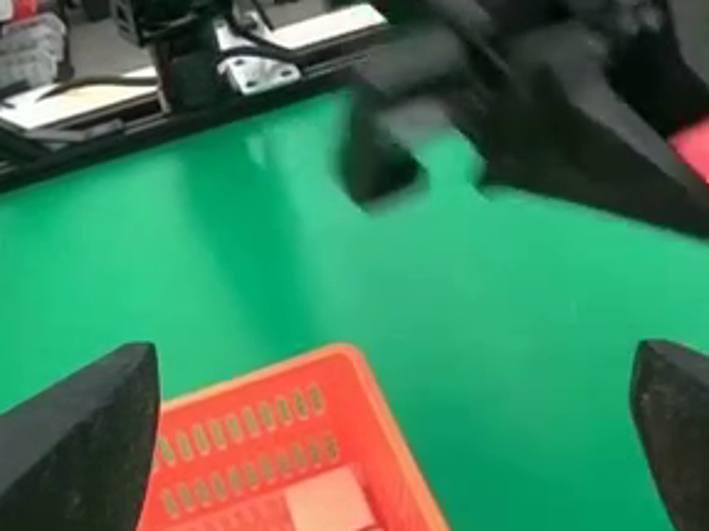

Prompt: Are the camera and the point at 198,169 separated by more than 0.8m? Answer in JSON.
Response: {"result": false}

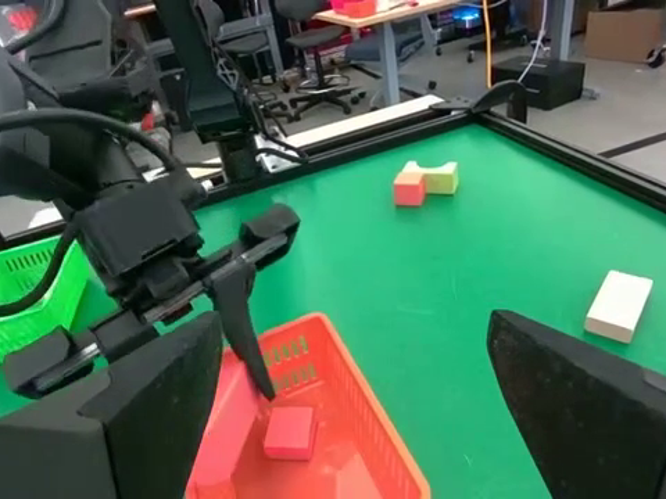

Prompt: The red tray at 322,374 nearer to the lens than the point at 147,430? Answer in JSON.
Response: {"result": false}

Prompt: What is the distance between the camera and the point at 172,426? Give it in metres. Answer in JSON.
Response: {"result_m": 0.077}

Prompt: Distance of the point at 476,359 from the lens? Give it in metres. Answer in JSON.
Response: {"result_m": 0.336}

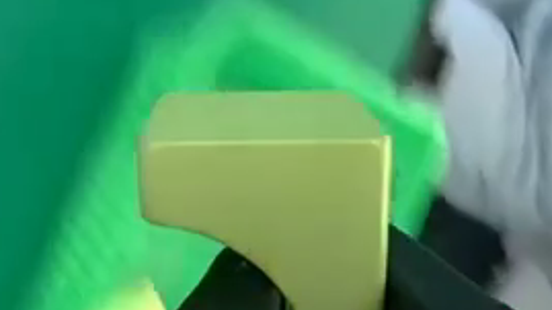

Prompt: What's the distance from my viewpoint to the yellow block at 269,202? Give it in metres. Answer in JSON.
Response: {"result_m": 0.082}

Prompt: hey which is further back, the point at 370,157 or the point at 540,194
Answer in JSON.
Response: {"result": "point at 540,194"}

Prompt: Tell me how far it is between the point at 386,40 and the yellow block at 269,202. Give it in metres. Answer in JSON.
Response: {"result_m": 0.224}

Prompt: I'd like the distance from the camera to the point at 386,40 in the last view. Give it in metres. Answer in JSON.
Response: {"result_m": 0.293}

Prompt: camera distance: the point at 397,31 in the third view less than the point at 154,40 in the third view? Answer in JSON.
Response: {"result": false}

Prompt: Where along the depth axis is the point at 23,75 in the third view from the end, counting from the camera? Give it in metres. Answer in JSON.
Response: {"result_m": 2.478}

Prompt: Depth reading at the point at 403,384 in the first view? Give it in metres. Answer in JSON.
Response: {"result_m": 0.376}

